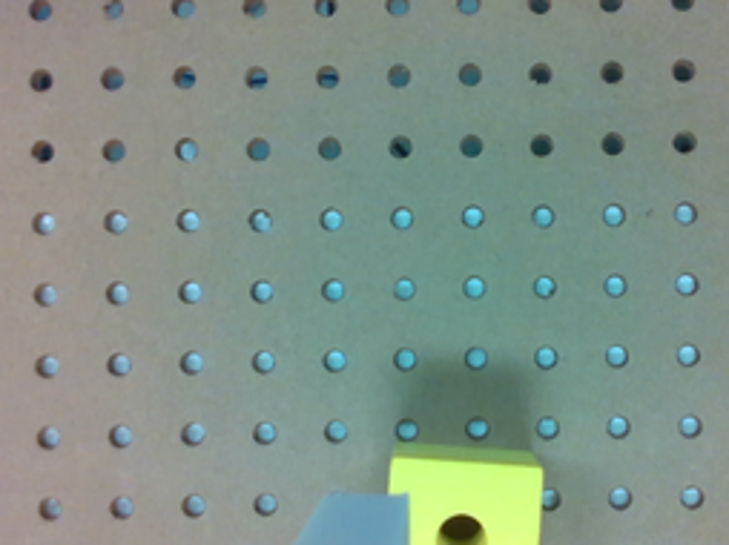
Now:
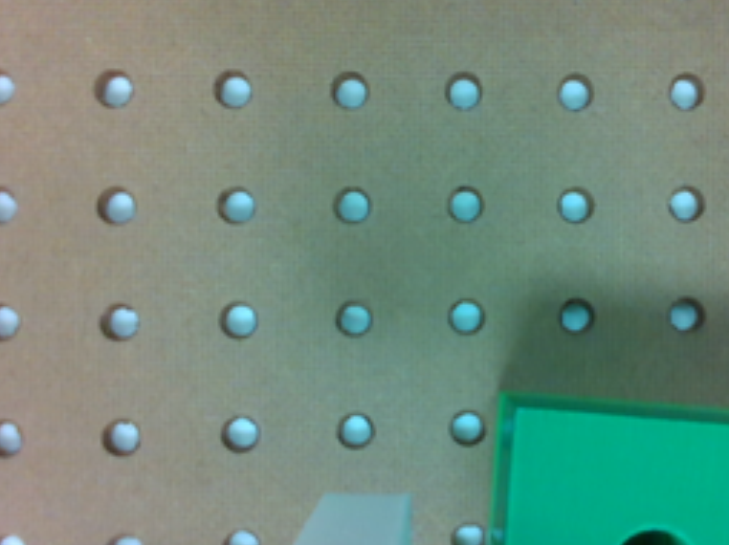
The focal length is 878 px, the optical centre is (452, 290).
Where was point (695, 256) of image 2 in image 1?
out of view
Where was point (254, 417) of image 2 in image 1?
out of view
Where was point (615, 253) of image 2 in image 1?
out of view
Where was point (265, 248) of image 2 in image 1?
out of view
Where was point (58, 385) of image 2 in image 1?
out of view
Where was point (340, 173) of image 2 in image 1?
out of view
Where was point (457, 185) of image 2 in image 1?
out of view
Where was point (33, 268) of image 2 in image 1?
out of view
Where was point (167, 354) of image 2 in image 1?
out of view
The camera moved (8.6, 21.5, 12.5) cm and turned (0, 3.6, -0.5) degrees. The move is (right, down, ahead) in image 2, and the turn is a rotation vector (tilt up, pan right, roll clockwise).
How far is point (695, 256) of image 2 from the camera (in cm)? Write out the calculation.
In image 1: out of view, so can't triangulate
Estimated depth ≈ 19.5 cm
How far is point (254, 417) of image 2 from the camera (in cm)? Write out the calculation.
In image 1: out of view, so can't triangulate
Estimated depth ≈ 18.9 cm
